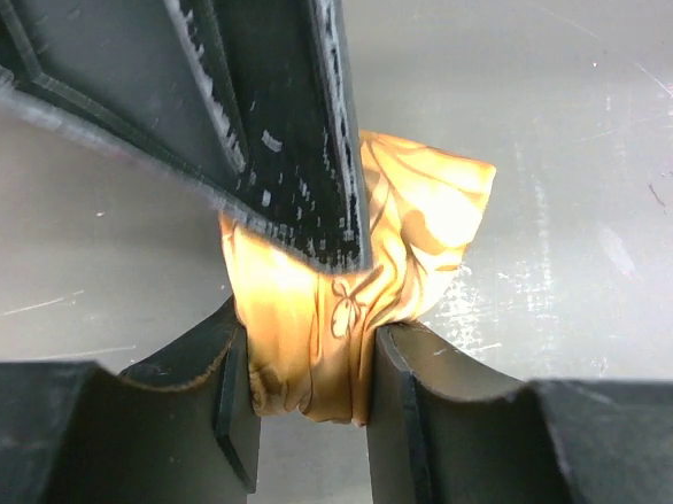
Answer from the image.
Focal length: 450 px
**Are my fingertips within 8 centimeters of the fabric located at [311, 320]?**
yes

